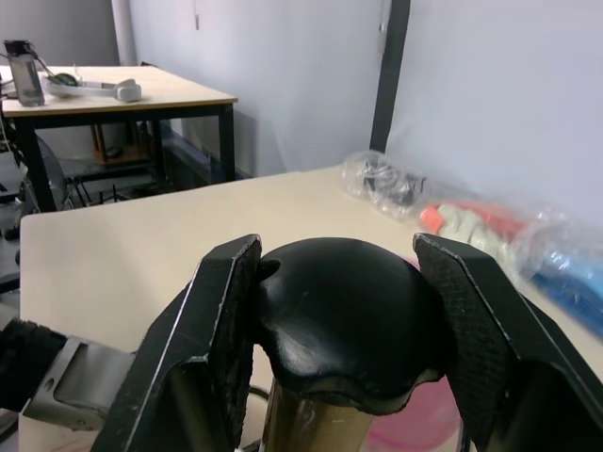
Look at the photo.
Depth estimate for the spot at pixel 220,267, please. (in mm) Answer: 74 mm
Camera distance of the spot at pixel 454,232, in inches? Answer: 24.4 in
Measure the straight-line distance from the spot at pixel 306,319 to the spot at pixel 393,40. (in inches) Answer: 43.8 in
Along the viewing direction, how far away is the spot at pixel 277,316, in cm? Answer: 7.2 cm
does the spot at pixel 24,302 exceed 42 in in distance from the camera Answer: no
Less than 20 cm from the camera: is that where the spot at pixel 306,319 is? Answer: yes
